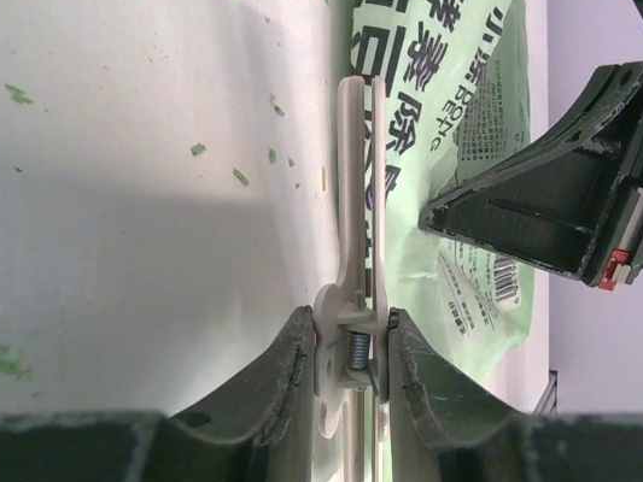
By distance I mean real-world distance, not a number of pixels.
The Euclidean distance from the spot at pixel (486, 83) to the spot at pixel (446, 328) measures 14.2 cm.
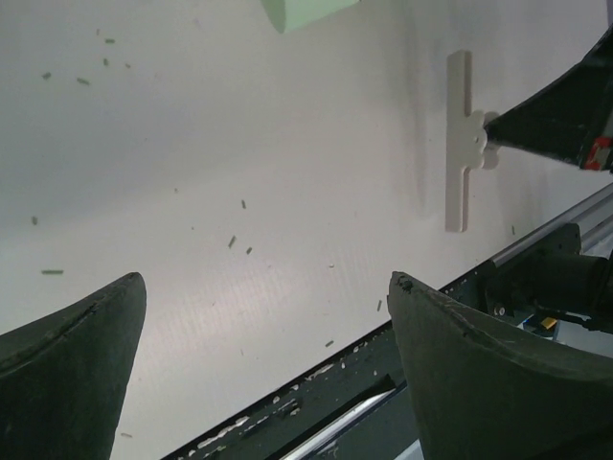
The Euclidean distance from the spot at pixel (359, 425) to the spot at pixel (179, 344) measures 18.1 cm.
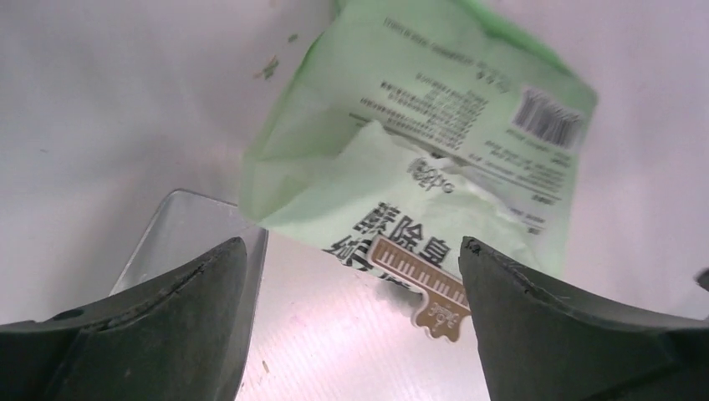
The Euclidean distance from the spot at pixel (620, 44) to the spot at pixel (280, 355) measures 41.0 cm.
